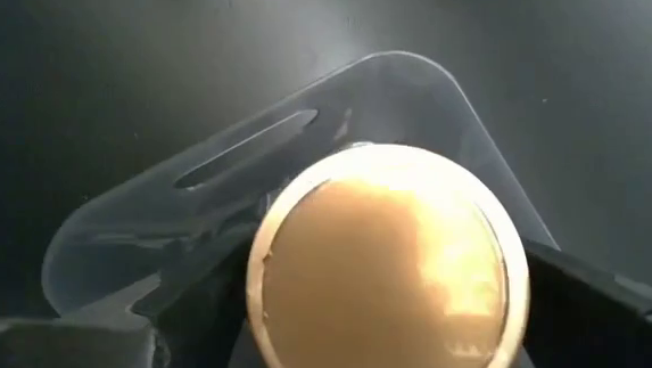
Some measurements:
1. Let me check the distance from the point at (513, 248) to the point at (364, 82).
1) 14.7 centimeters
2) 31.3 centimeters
1) 14.7 centimeters
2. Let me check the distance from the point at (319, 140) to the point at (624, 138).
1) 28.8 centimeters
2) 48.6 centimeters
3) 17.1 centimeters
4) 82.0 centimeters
3) 17.1 centimeters
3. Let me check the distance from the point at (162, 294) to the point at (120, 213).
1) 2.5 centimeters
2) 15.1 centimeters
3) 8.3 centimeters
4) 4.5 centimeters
2) 15.1 centimeters
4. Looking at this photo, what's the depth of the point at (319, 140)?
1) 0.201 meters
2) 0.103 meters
1) 0.201 meters
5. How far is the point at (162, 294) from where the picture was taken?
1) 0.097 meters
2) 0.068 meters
2) 0.068 meters
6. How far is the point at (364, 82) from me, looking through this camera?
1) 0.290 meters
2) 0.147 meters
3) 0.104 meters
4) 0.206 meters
4) 0.206 meters
